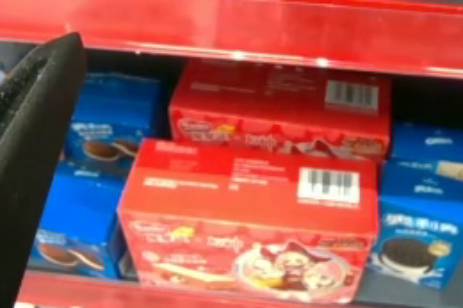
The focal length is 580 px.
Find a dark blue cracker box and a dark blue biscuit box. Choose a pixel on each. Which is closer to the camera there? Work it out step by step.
Dark blue cracker box: pixel (79, 243), depth ≈ 59.9 cm
Dark blue biscuit box: pixel (118, 109), depth ≈ 65.9 cm
Compare the depths: 59.9 < 65.9
Closer to the camera: dark blue cracker box
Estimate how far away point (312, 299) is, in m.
0.622
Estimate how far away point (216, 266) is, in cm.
58.9
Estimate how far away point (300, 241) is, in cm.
54.0
